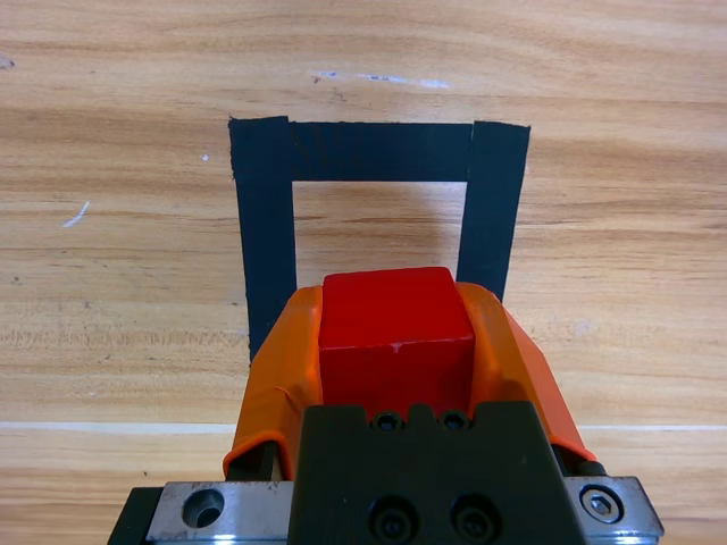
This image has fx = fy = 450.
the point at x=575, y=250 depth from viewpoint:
17.0 centimetres.
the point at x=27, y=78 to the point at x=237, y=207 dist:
7.7 centimetres.
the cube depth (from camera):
11.0 centimetres.
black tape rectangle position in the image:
x=262, y=217
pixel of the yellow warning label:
Not found.
